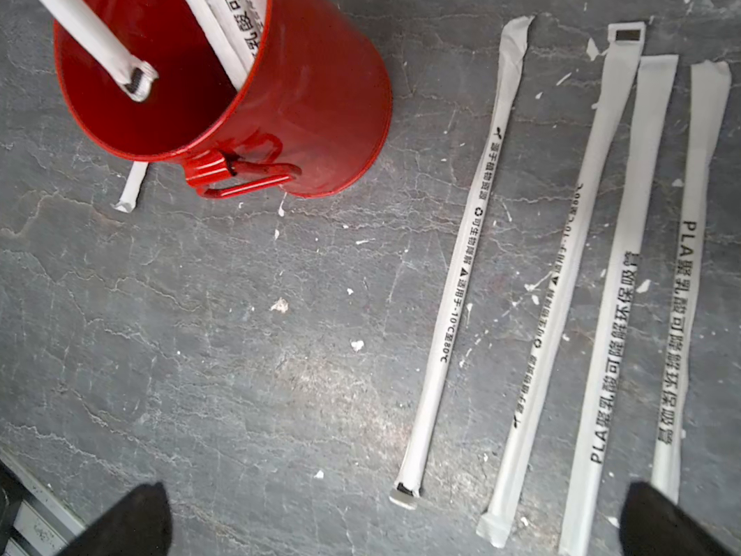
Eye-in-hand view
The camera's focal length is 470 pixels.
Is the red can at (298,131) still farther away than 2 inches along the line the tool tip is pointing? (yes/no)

yes

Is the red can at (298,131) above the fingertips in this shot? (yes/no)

yes

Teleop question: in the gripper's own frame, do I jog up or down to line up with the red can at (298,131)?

up

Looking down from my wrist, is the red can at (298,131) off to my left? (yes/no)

yes

